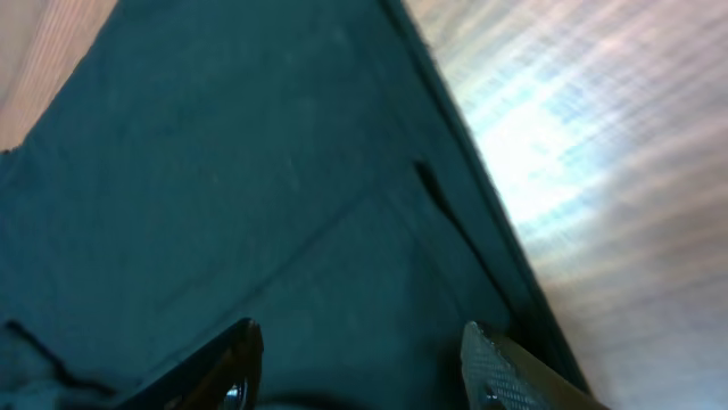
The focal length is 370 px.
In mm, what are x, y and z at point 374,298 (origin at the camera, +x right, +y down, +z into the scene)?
(7, 44, 171)

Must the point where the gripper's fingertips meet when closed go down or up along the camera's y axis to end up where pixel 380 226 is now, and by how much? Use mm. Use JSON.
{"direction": "up", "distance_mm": 25}

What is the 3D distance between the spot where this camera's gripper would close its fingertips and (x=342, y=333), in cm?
9.2

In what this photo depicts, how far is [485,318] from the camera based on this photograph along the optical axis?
0.477 feet

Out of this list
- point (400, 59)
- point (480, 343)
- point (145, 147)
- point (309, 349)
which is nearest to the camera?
point (480, 343)

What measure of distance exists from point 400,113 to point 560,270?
0.09 m

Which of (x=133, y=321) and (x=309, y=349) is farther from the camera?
(x=133, y=321)

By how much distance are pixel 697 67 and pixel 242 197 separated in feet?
0.67

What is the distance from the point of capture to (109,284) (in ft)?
0.98

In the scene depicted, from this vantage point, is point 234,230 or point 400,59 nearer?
point 400,59

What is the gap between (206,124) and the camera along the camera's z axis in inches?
9.10

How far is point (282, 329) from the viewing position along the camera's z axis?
0.20 meters

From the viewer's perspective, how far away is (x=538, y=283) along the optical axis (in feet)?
0.45

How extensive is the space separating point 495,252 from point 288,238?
10.6 cm

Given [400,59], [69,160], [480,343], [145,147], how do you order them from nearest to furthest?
[480,343] → [400,59] → [145,147] → [69,160]

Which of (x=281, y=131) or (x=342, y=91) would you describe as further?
(x=281, y=131)

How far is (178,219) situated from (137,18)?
0.15 metres

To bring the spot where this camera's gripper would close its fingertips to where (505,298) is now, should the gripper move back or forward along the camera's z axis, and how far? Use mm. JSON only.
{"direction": "forward", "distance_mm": 47}

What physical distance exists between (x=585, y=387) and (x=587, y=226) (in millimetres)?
57

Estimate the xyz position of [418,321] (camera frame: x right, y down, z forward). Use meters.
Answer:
(0.025, 0.051, 0.160)

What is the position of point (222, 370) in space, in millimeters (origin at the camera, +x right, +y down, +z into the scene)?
(-26, 32, 70)

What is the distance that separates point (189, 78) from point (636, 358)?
0.884 ft

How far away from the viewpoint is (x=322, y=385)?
190 mm

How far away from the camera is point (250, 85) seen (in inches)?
8.26

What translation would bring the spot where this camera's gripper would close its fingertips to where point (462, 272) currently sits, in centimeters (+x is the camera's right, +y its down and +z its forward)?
(4.2, -0.7, 5.5)

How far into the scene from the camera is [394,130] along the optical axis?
0.539 feet

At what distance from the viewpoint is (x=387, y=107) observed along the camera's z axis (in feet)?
0.54
